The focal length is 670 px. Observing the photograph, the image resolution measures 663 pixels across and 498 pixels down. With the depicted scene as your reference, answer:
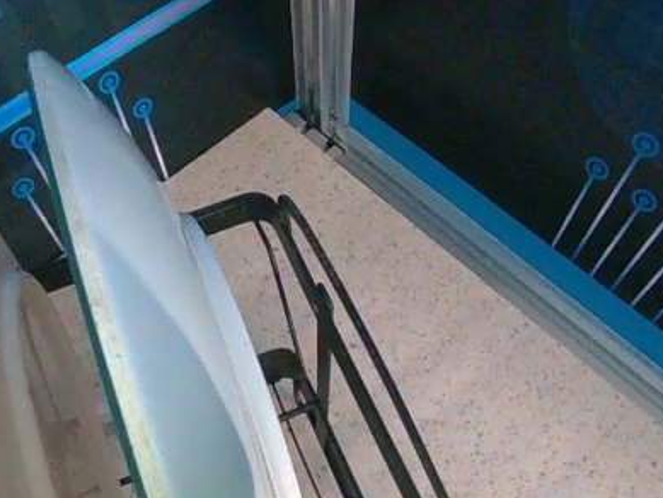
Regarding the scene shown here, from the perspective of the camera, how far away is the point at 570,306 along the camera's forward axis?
1.814 feet

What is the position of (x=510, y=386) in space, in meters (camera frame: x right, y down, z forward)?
(0.127, 0.099, 0.489)

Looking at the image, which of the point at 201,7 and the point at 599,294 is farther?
the point at 599,294

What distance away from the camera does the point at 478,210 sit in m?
0.592

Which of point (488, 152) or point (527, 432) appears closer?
point (527, 432)

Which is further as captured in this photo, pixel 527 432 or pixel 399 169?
pixel 399 169

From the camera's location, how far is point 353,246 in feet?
1.806

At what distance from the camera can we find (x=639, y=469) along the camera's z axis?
1.509 ft

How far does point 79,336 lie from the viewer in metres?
0.504

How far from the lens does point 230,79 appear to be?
1.863ft

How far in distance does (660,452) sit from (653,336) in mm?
95

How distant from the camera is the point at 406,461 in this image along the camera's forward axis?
0.460 m

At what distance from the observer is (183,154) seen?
22.93 inches

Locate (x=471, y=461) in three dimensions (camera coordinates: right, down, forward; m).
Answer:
(0.095, 0.146, 0.459)

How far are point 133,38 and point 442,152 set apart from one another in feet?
0.903

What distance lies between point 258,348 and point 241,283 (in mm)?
58

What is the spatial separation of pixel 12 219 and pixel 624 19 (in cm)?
42.4

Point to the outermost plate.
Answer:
[167,401]
